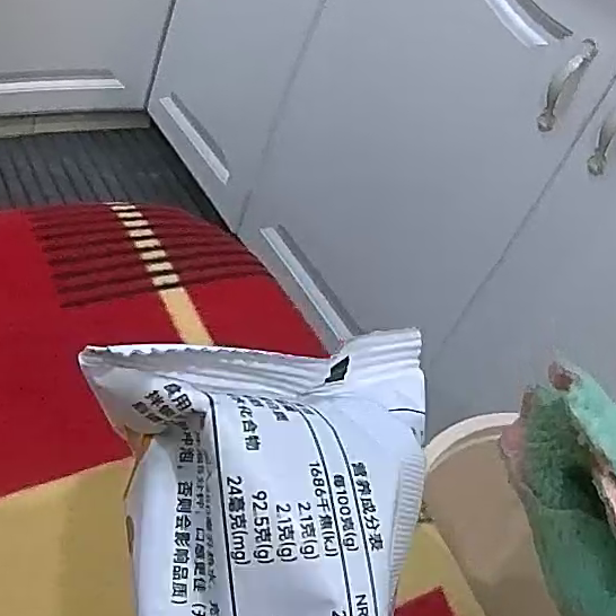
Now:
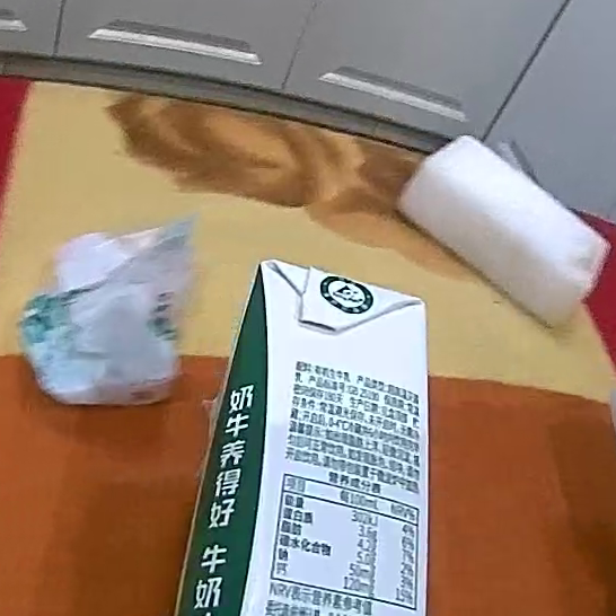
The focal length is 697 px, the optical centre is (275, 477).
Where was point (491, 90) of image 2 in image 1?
[140, 47]
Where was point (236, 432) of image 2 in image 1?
out of view
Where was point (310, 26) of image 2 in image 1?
out of view
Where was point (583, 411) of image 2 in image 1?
out of view
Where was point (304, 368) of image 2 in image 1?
out of view
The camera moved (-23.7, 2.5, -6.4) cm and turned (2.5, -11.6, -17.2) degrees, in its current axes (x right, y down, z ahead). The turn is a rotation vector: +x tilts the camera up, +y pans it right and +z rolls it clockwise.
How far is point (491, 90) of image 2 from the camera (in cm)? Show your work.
In image 1: (140, 47)
Lens distortion: too large to triangulate
Depth by eye ≈ 127.9 cm
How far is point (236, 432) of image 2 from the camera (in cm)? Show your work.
In image 1: out of view, so can't triangulate
Depth by eye ≈ 11.3 cm
